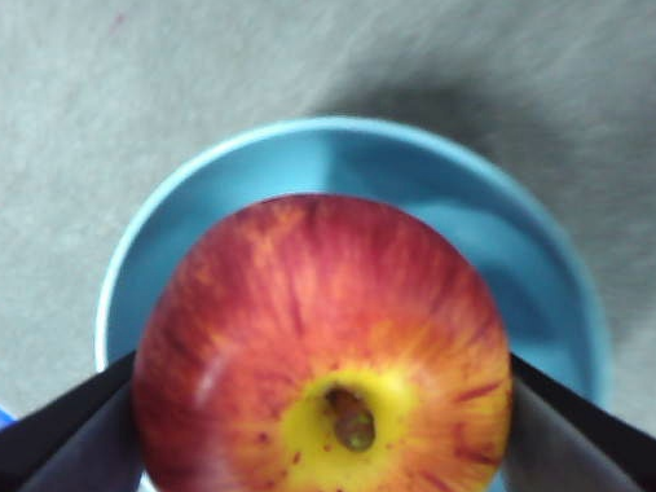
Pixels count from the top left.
[request] the camera and the apple at column 322, row 381 less than 4 cm apart? Answer yes or no.
[reply] no
[request] depth of the bowl at column 510, row 258
Report lengths in centimetres. Reply in plain English.
[reply] Its depth is about 16.1 cm.
[request] Say the depth of pixel column 290, row 491. Report lengths in centimetres. Reply in plain English.
[reply] Depth: 8.9 cm.
[request] The bowl at column 510, row 258 to pixel column 494, row 260, how far, in centimetres? Reply in plain English.
[reply] roughly 0.5 cm
[request] In this picture, how far from the camera is pixel column 142, row 373, in centimetres? Reply in plain English.
[reply] Close to 9.7 cm.
